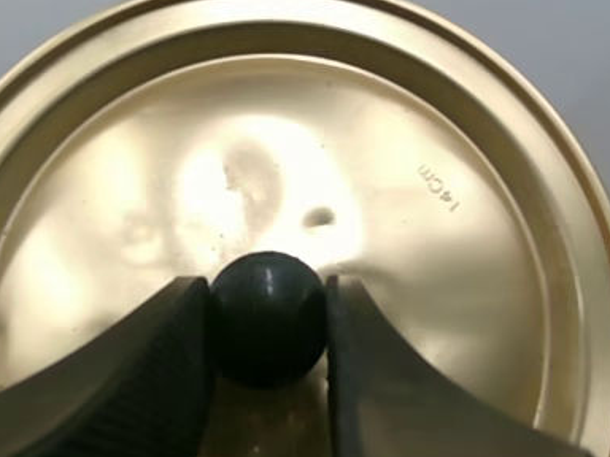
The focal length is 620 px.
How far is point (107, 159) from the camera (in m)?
0.150
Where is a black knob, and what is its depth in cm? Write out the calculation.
Pixel: (269, 319)
Opposite edges: (267, 253), (267, 387)
Size in pixels = 387 - 253 = 134 px
True size: about 2.7 cm
Distance from the camera = focal length * true size / size in pixels = 620 * 2.7 / 134 = 12.5 cm
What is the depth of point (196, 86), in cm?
15.8
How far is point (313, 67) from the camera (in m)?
0.161
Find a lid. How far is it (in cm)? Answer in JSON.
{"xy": [216, 121], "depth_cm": 15.5}
